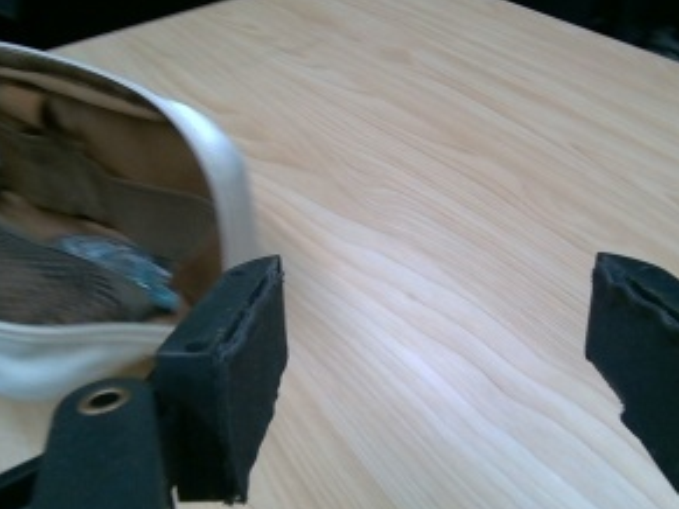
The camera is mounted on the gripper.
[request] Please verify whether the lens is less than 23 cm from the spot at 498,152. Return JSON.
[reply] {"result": false}
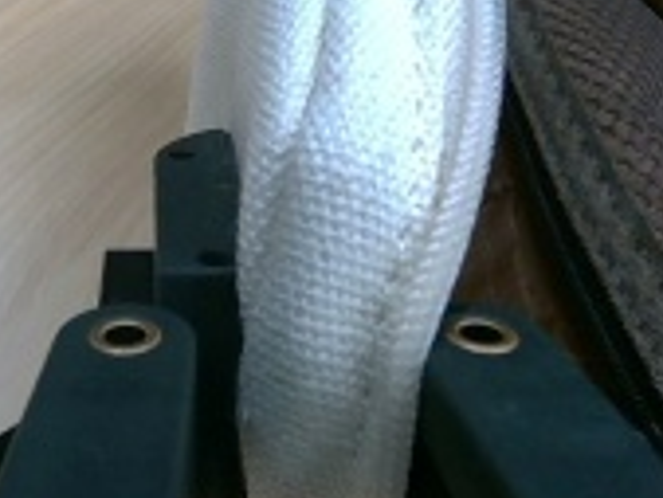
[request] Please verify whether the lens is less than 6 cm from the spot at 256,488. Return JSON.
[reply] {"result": false}
